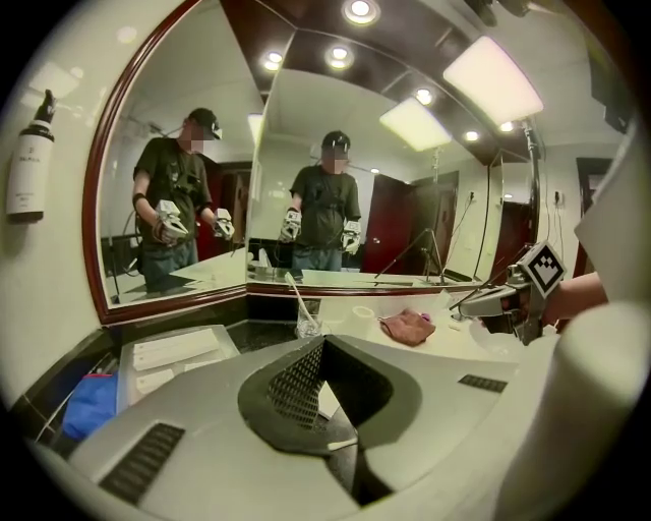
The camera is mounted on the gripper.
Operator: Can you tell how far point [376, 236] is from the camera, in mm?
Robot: 1893
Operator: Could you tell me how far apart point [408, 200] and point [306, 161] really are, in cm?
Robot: 146.2
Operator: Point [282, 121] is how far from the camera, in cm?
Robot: 124.8
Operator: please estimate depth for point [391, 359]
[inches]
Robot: 2.6
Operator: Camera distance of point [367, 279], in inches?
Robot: 42.6
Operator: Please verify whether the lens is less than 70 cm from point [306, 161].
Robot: No
